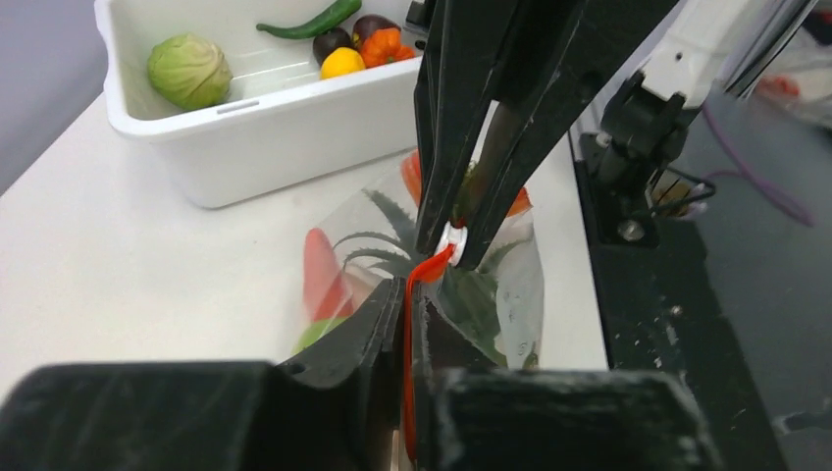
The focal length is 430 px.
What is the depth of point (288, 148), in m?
0.467
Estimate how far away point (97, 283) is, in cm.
44.0
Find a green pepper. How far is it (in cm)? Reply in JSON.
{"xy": [316, 26], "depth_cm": 64.2}
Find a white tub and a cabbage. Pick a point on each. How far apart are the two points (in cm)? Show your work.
White tub: at (298, 127), depth: about 44.5 cm
Cabbage: at (188, 73), depth: about 54.2 cm
Gap in the image plane: about 19.6 cm
Depth gap = 54.2 - 44.5 = 9.7 cm
Total distance = sqrt(gap in the image plane^2 + depth gap^2) = sqrt(19.6^2 + 9.7^2) = 21.9 cm
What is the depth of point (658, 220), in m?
0.525
